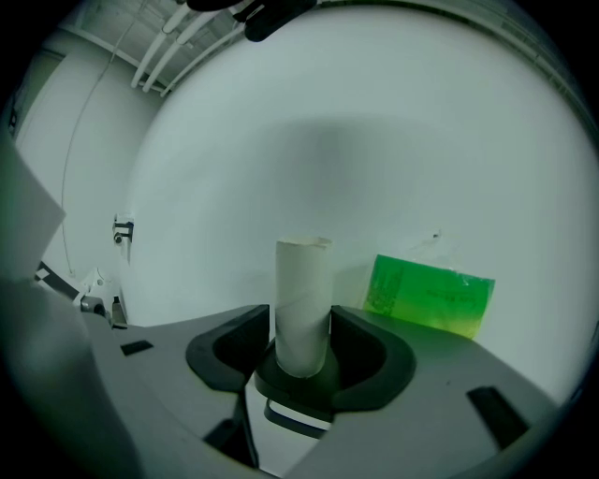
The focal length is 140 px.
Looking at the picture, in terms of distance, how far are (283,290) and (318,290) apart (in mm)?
20

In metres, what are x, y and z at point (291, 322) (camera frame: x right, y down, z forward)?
(-0.004, 0.052, 0.078)

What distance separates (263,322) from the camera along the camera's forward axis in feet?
0.271

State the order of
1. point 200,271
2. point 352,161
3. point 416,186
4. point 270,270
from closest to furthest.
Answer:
point 416,186 < point 352,161 < point 270,270 < point 200,271

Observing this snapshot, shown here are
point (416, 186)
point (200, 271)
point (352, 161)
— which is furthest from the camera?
point (200, 271)

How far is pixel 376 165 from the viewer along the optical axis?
12.8 centimetres

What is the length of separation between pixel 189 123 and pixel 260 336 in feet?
1.609

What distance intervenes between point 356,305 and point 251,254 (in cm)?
14.3

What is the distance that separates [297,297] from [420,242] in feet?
0.418

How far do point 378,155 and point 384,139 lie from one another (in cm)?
2.3

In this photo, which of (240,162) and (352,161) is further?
(240,162)

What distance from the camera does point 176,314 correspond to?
0.877 feet

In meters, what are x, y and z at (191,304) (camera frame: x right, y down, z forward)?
(-0.228, 0.145, 0.239)

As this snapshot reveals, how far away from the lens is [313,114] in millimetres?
156

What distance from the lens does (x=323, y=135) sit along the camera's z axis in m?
0.150

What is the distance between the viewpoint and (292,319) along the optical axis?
0.077 m

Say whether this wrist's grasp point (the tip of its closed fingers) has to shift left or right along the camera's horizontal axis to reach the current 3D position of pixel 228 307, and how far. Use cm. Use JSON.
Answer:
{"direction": "left", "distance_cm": 10.5}

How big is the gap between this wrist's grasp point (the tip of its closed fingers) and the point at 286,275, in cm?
4.5

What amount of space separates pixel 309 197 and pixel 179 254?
0.308 m

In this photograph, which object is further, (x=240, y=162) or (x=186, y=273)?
(x=186, y=273)

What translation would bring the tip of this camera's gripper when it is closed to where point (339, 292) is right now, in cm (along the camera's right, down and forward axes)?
(5.0, 0.6, 3.2)

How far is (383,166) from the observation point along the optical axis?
12.5cm

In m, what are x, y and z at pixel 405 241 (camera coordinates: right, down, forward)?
(0.103, 0.005, 0.116)

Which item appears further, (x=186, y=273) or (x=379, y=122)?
(x=186, y=273)

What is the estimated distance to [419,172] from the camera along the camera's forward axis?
110 mm

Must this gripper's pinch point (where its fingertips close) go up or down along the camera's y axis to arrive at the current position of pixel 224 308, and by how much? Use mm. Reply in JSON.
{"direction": "down", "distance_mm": 67}

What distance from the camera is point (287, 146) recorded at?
168mm
